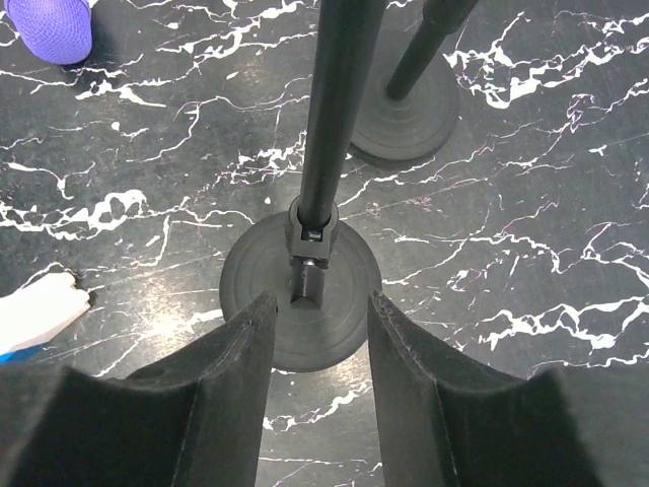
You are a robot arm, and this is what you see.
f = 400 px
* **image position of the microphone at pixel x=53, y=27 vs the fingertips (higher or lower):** higher
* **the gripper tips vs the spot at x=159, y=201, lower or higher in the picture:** lower
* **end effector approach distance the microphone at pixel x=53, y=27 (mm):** 196
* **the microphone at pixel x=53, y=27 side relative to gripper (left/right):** left
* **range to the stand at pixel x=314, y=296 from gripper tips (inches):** 0.1
